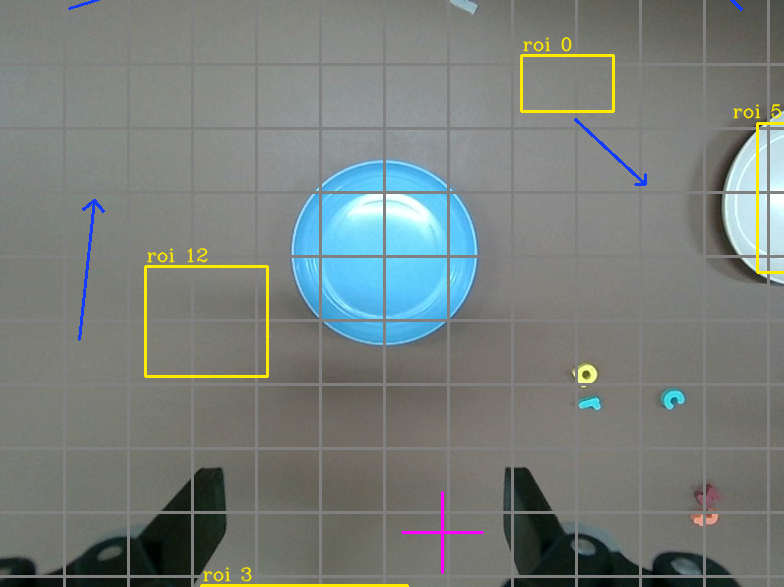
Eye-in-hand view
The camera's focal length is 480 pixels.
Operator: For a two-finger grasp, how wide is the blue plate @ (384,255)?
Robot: Approximately 0.200m.
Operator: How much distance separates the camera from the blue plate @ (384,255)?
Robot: Approximately 0.525m.
